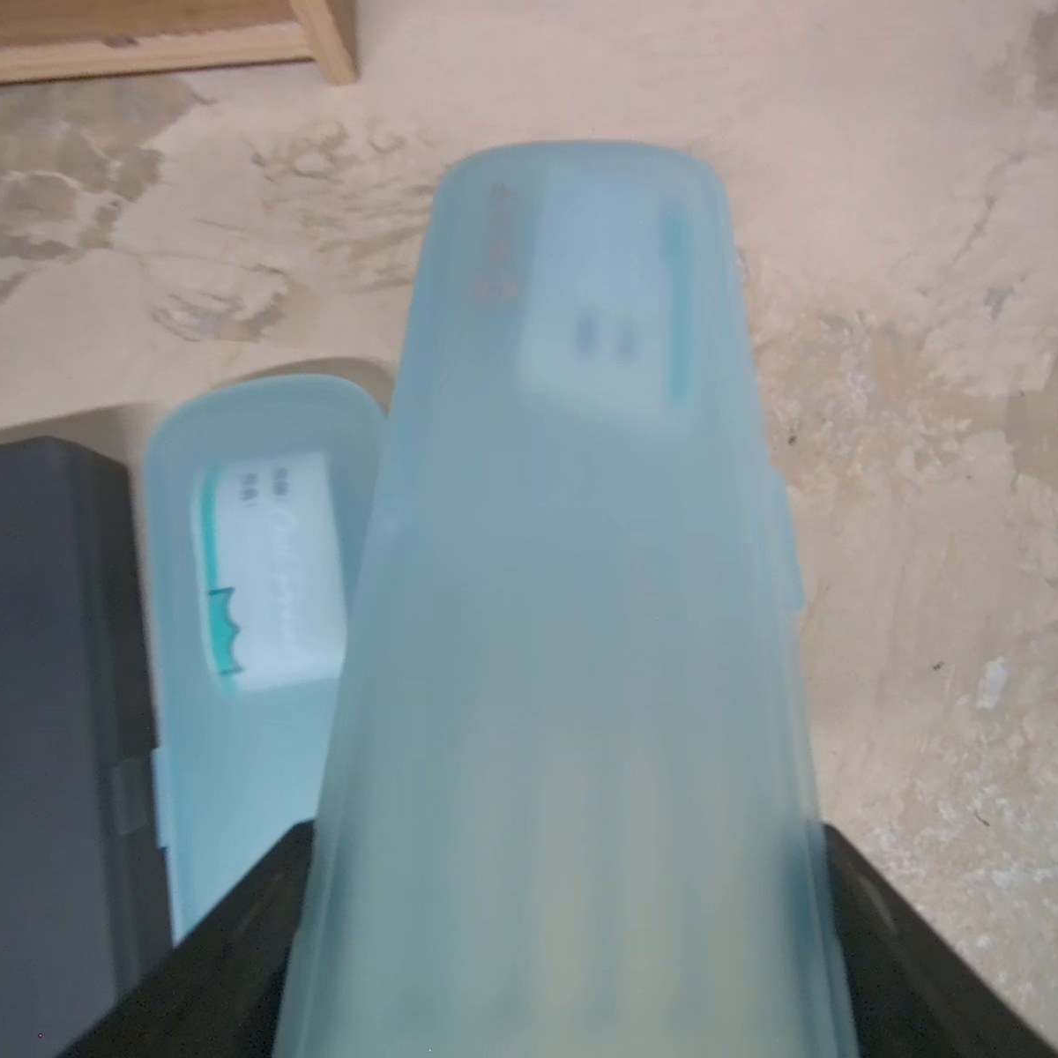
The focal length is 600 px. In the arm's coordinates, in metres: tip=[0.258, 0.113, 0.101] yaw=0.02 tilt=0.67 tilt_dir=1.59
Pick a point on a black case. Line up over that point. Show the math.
Black case: at (6, 883)
Where the gripper would land: (567, 767)
Error right in the image ≈ -0.149 m
Error up in the image ≈ -0.025 m
Image right, in the arm's axes = (cos(yaw), sin(yaw)) = (cos(0.02), sin(0.02)) = (1.000, 0.020)
Image up, in the arm's axes = (-sin(yaw), cos(yaw)) = (-0.020, 1.000)
Move = error right × image right + error up × image up = -0.149 × (1.000, 0.020) + (-0.025) × (-0.020, 1.000) = (-0.148, -0.028) m
Goal = tip + move = (0.258, 0.113) + (-0.148, -0.028) = (0.110, 0.085) m
Length of the move = √((-0.148)² + (-0.028)²) = 0.151 m
Lined up already (within 0.02 m)? 0.151 ≥ 0.02, so no
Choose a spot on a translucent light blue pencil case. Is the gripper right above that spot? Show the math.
Translucent light blue pencil case: at (265, 453)
Where the gripper would land: (567, 767)
Error right in the image ≈ -0.092 m
Error up in the image ≈ 0.087 m
Image right, in the arm's axes = (cos(yaw), sin(yaw)) = (cos(0.02), sin(0.02)) = (1.000, 0.020)
Image up, in the arm's axes = (-sin(yaw), cos(yaw)) = (-0.020, 1.000)
Move = error right × image right + error up × image up = -0.092 × (1.000, 0.020) + 0.087 × (-0.020, 1.000) = (-0.094, 0.085) m
Goal = tip + move = (0.258, 0.113) + (-0.094, 0.085) = (0.164, 0.198) m
Length of the move = √((-0.094)² + 0.085²) = 0.127 m
Lined up (within 0.02 m)? 0.127 ≥ 0.02, so no
